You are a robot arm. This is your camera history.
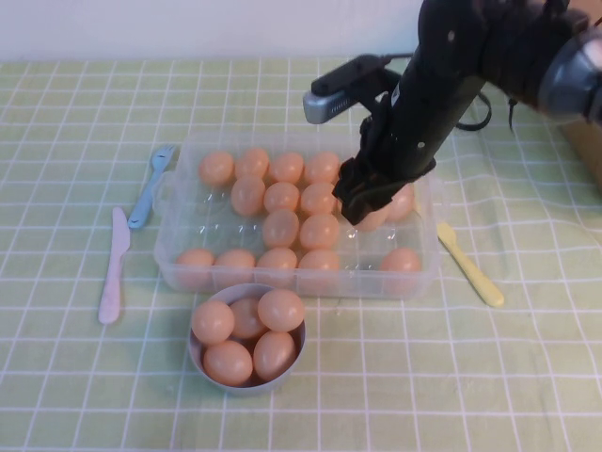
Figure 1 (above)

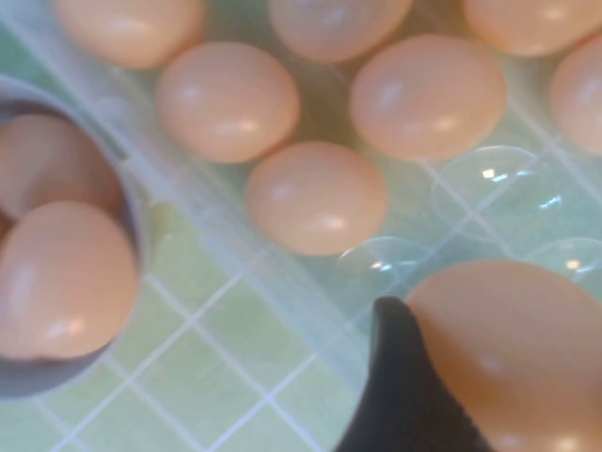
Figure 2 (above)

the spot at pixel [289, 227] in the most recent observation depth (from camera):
8.0 in
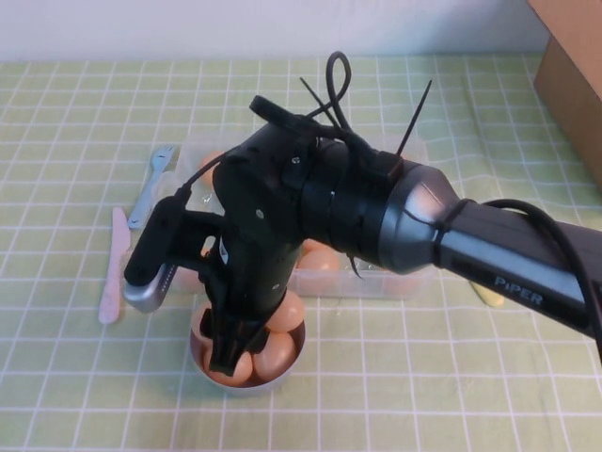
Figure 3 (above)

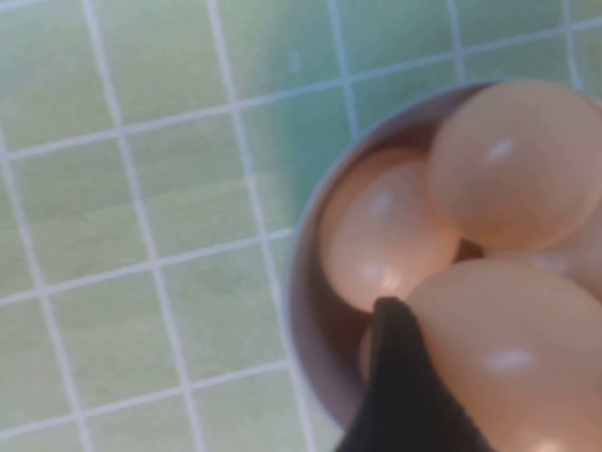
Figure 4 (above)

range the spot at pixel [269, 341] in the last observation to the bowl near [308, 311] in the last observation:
1.4 in
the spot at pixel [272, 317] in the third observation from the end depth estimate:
9.8 in
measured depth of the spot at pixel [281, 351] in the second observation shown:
9.9 in
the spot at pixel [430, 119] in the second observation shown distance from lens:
7.6 in
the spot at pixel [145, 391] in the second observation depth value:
10.3 in
